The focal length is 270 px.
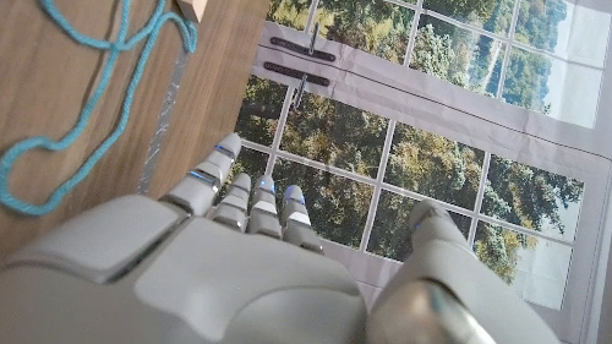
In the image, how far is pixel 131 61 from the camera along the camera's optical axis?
0.168m

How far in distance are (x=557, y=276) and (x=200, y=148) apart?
0.675 metres

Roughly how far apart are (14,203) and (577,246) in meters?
0.781

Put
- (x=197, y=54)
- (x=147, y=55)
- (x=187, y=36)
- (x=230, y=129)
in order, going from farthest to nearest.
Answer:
(x=230, y=129) > (x=197, y=54) > (x=187, y=36) > (x=147, y=55)

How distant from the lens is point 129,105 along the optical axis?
17.0cm

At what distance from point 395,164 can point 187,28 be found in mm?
399

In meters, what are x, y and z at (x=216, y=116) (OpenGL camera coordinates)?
(-0.120, 0.068, -0.361)

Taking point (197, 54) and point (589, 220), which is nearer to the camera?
point (197, 54)

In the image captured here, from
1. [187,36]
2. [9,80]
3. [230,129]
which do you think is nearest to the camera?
[9,80]

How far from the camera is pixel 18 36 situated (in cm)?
10.1

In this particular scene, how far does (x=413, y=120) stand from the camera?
517mm

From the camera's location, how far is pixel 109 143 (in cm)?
16.2

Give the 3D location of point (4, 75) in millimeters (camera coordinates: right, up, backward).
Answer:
(-111, 33, -99)

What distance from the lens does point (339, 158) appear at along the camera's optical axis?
499mm

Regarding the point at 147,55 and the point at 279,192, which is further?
the point at 279,192

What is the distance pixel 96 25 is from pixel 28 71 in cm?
4.0

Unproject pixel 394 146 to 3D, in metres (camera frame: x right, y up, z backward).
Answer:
(0.166, 0.045, -0.509)

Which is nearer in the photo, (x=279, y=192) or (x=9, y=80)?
(x=9, y=80)

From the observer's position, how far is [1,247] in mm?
116

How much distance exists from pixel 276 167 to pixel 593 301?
65.6cm

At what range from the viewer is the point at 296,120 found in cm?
49.9

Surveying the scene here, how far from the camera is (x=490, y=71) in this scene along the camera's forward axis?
541 mm

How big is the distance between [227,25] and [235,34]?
0.040 m
